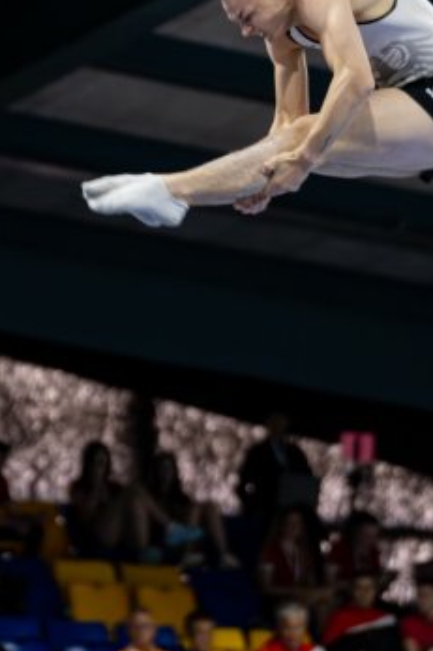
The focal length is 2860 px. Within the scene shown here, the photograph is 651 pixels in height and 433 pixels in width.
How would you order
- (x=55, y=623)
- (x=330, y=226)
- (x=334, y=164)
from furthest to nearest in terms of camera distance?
1. (x=330, y=226)
2. (x=55, y=623)
3. (x=334, y=164)

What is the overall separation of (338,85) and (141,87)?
1054 cm

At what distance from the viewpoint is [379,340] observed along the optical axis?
876 inches

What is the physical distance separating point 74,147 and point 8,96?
2.27 m

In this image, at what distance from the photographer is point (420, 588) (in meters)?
18.6

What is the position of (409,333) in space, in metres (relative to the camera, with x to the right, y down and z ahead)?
(1.51, 0.06, 22.37)

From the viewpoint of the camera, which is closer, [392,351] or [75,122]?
[75,122]

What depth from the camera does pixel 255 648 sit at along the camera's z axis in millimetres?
18056

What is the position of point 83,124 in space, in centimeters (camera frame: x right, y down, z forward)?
(-88, -132, 1887)

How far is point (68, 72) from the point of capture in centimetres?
1637

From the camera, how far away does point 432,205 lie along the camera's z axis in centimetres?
2033

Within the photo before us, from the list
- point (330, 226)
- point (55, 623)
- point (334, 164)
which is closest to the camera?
point (334, 164)

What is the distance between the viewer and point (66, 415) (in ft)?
70.7

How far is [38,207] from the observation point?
2050cm

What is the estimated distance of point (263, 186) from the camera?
7912 mm

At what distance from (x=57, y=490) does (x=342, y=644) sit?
172 inches

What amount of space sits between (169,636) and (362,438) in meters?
4.79

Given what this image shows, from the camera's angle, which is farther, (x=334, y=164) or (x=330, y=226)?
(x=330, y=226)

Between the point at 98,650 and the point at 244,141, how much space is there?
3794 mm

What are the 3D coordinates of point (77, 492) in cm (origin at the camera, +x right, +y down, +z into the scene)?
(-93, 112, 1939)

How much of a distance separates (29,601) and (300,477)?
2851 mm

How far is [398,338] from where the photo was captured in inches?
880
